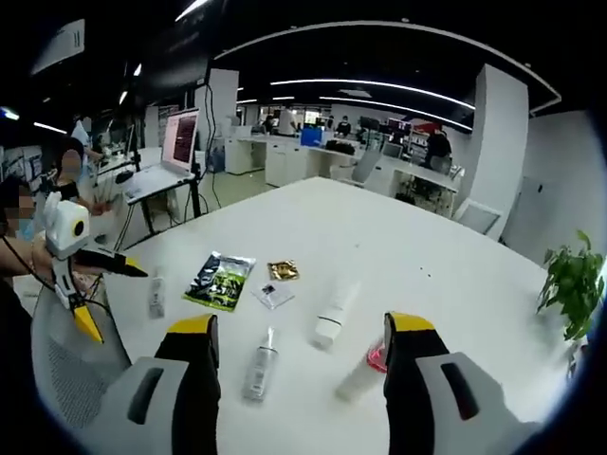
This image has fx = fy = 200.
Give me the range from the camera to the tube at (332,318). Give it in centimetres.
31.1 centimetres.
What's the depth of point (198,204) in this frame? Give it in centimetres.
85.2 centimetres.
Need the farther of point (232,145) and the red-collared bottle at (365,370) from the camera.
Point (232,145).
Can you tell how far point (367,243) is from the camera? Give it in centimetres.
58.5 centimetres.
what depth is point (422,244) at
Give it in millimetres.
606 millimetres.
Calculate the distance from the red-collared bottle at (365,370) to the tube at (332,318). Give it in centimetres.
14.9 centimetres.
